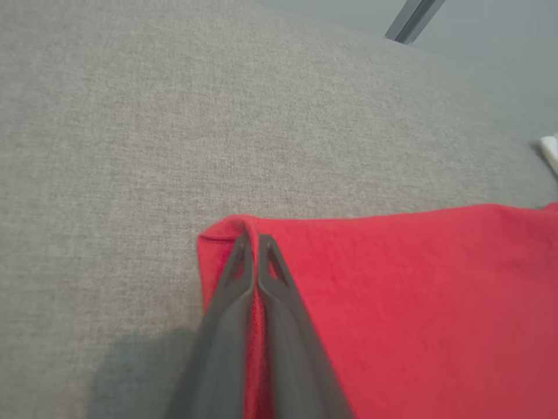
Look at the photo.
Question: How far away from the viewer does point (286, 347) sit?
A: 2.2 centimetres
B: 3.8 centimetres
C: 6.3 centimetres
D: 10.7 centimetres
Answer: C

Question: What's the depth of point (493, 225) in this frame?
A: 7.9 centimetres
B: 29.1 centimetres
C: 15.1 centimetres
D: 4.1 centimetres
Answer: C

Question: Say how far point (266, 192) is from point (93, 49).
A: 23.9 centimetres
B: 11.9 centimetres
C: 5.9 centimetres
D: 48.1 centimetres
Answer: B

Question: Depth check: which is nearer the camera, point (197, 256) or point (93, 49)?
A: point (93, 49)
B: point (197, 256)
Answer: B

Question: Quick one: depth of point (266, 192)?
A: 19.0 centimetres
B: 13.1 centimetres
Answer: B

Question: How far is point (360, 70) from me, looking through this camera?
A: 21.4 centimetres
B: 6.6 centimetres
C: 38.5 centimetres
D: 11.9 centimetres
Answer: A

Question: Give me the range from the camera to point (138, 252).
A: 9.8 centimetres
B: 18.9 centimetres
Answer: A

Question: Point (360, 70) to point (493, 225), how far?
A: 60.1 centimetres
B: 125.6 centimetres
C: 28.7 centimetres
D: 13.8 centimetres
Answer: D

